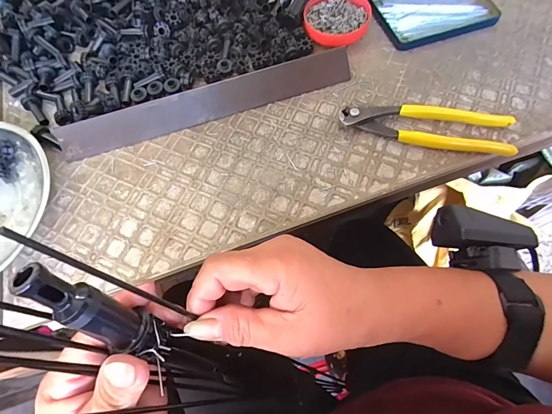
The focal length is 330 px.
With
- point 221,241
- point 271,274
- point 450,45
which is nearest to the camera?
point 271,274

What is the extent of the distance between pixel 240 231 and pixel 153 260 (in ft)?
0.273

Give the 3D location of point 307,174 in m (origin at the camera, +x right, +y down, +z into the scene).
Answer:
(0.031, -0.032, 0.330)

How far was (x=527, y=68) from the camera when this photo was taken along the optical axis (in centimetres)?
38.5

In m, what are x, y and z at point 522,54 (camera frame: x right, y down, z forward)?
(0.290, -0.180, 0.391)

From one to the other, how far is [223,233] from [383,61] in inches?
10.89

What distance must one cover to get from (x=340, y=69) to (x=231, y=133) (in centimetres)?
14.5

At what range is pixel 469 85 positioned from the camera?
37.0cm

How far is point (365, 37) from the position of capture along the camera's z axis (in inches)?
16.10

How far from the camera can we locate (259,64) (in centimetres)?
38.6

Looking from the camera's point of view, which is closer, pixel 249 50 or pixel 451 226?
pixel 451 226

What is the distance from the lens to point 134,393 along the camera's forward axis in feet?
0.532

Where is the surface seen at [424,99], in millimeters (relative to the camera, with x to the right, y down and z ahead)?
(162, -118, 364)

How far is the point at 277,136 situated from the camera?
1.152ft

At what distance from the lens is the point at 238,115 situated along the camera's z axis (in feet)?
1.202

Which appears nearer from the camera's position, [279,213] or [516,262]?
[516,262]

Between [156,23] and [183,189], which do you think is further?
[156,23]

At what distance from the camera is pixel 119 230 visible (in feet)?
1.039

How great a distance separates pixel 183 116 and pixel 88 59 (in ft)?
0.504

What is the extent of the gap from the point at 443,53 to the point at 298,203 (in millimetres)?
263

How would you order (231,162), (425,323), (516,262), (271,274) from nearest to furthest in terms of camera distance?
(271,274)
(425,323)
(516,262)
(231,162)

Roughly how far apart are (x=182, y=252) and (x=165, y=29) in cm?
28.8

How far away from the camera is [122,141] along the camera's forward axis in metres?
0.360
